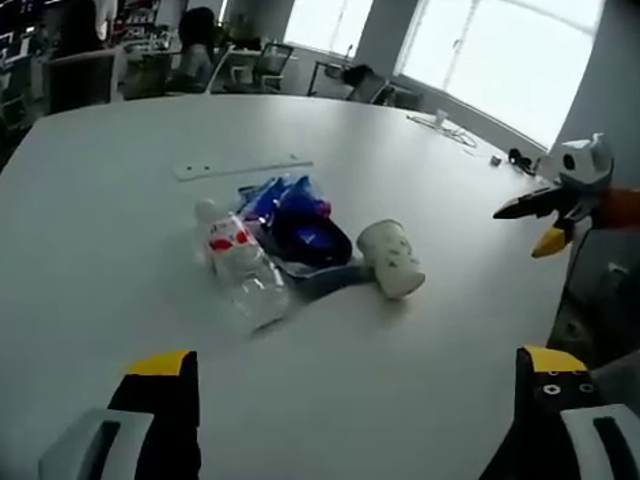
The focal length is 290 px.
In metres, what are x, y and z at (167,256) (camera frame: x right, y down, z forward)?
(-0.187, 0.021, 0.316)

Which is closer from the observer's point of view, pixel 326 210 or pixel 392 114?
pixel 326 210

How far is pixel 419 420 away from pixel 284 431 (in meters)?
0.126

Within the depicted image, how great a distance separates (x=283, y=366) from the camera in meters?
0.249

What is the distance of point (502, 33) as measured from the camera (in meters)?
1.605

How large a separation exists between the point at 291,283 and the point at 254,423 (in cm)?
17.0

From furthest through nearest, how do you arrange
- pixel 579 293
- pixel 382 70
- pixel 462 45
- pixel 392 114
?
1. pixel 382 70
2. pixel 462 45
3. pixel 579 293
4. pixel 392 114

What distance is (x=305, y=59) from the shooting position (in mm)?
3456

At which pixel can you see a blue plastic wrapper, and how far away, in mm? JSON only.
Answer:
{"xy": [284, 197], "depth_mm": 395}

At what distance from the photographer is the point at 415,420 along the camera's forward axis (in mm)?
222

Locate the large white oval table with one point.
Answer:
(91,215)

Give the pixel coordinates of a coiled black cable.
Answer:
[310, 240]

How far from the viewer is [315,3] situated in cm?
311.4

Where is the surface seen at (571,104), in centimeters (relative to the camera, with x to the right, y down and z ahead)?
(184.2, -101.7, 133.3)

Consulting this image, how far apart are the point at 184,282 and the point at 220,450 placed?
18.4 cm

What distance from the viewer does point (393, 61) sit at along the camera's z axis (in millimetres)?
2476

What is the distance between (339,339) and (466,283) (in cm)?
23.9

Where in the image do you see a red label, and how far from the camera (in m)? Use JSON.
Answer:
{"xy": [228, 237], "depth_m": 0.289}

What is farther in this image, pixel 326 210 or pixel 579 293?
pixel 579 293

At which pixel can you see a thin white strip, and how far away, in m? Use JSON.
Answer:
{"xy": [241, 166], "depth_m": 0.525}

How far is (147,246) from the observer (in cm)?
31.8

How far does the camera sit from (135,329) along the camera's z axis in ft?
0.761
